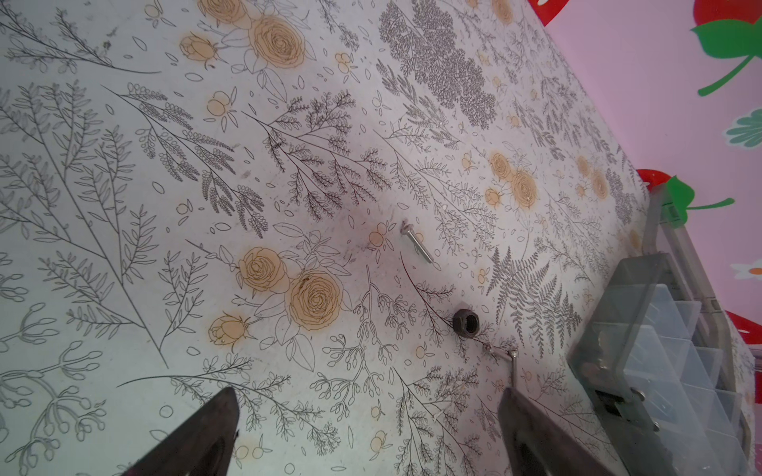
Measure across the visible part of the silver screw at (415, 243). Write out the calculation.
Actual size: about 3.8 cm
Opposite edges: (403, 223), (426, 261)
Size in the image = sqrt((426 - 403)^2 + (261 - 223)^2) = 44 px
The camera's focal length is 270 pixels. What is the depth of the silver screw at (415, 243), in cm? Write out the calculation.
Distance from the camera = focal length * actual size / size in the image = 270 * 3.8 / 44 = 23.3 cm
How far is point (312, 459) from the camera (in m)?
0.173
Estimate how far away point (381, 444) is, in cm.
19.4
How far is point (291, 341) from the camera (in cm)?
17.8
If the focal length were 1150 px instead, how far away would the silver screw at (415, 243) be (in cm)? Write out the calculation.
Distance from the camera = focal length * actual size / size in the image = 1150 * 3.8 / 44 = 99.3 cm
